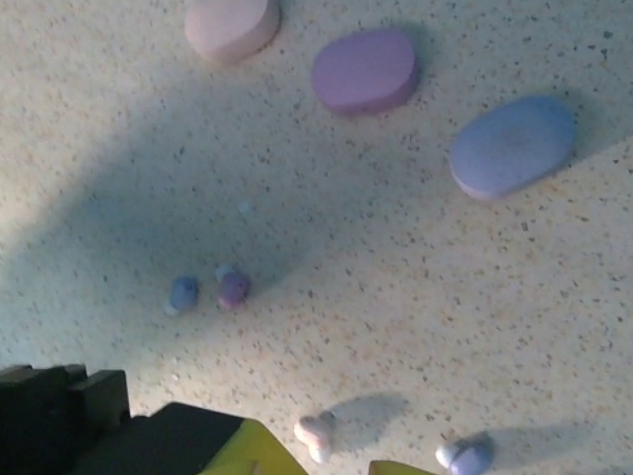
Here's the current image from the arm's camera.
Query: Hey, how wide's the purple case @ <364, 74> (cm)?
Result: 5.9 cm.
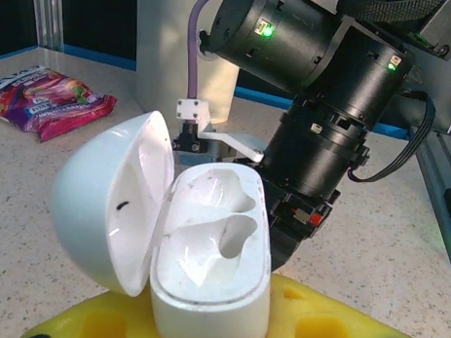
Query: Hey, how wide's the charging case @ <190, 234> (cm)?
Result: 4.4 cm.
